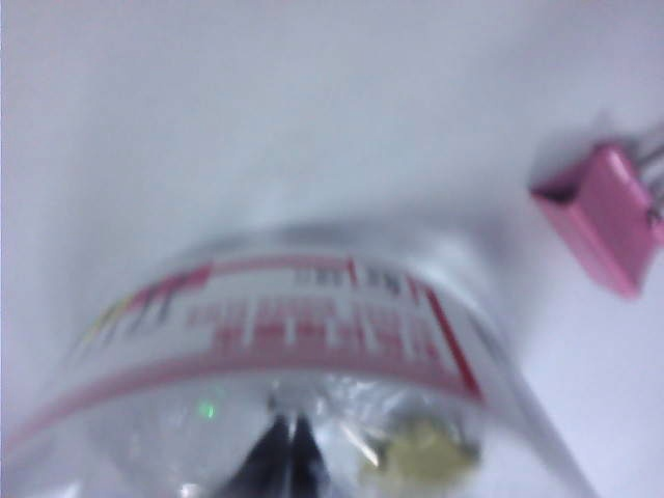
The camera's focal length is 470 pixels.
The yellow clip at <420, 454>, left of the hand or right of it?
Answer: right
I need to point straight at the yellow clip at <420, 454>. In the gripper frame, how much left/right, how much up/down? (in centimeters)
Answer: 3.0 right; 2.7 down
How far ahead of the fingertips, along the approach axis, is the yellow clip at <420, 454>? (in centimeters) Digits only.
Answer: 1.4
